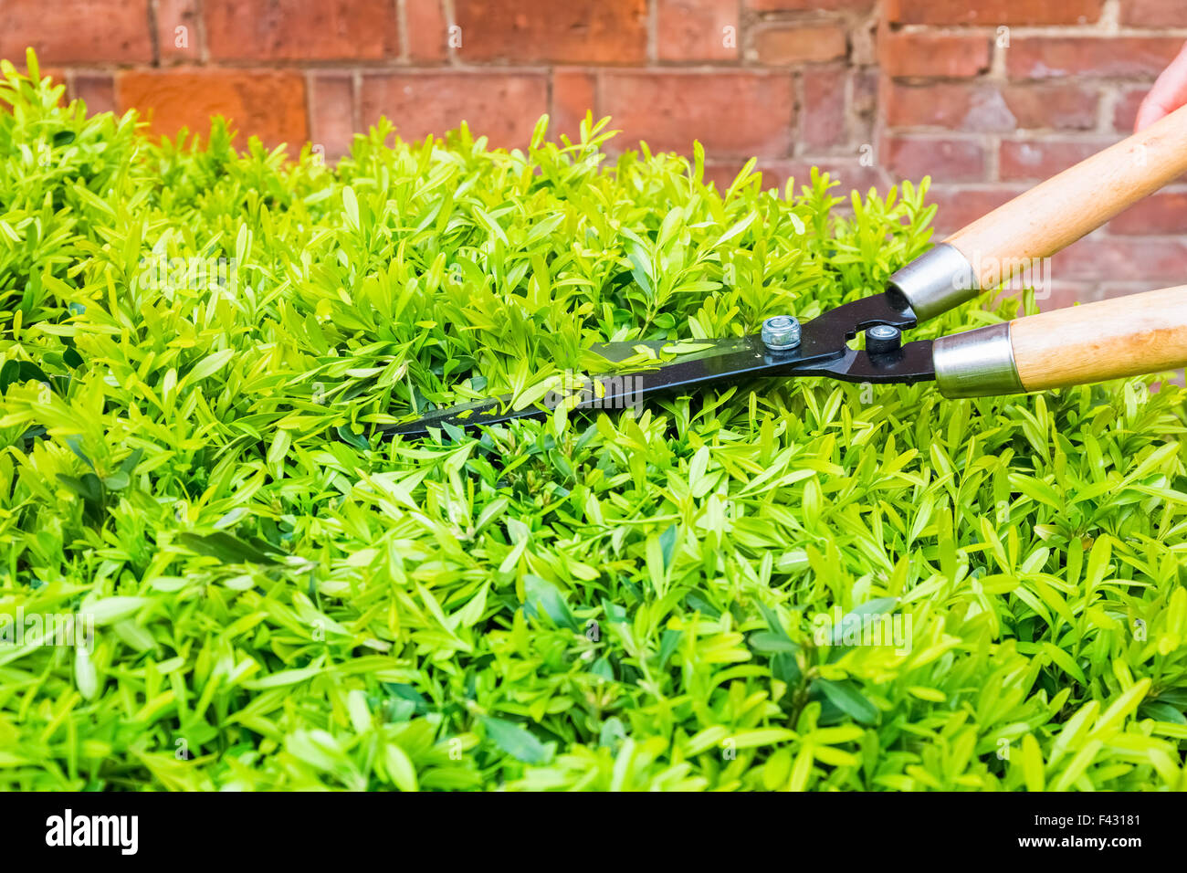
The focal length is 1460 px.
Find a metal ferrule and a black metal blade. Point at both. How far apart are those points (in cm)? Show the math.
Metal ferrule: at (976, 362), depth ≈ 69.9 cm
Black metal blade: at (719, 366), depth ≈ 73.2 cm
Difference in the image plane ≈ 12.1 cm
Depth difference = 73.2 - 69.9 = 3.3 cm
Distance = √(difference in the image plane² + depth difference²) = √(12.1² + 3.3²) = 12.5 cm
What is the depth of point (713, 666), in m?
0.590
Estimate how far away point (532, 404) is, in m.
0.732
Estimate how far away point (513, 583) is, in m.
0.634
